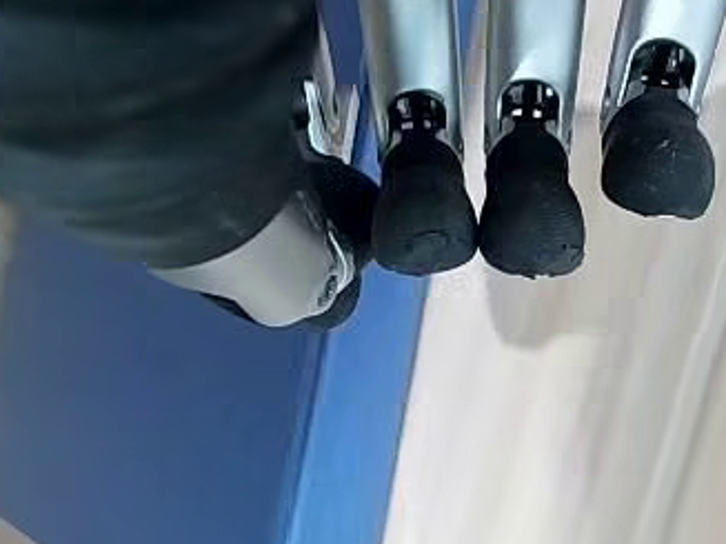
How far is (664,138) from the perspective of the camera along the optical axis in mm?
110

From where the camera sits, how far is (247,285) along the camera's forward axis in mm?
101

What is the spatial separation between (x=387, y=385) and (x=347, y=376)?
0.018 meters

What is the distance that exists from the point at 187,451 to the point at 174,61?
20.3 centimetres

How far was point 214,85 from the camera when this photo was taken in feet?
0.211

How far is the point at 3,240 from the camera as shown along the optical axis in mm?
340

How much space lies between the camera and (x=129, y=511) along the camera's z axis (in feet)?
0.850

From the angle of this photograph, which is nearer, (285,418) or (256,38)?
(256,38)

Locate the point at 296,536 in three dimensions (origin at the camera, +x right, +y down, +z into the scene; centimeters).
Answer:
(-2.0, 7.9, 21.4)

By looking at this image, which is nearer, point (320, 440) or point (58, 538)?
point (320, 440)

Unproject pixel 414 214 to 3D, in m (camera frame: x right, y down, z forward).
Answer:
(0.008, -0.009, 0.105)

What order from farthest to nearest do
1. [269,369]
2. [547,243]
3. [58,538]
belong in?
[58,538] > [269,369] > [547,243]

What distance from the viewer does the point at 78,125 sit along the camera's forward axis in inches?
2.46

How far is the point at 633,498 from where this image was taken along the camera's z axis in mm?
191

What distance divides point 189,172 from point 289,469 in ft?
0.511

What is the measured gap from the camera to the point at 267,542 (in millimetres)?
216

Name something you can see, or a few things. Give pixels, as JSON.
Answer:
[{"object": "blue folder", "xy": [176, 449]}]

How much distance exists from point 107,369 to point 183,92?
0.234m
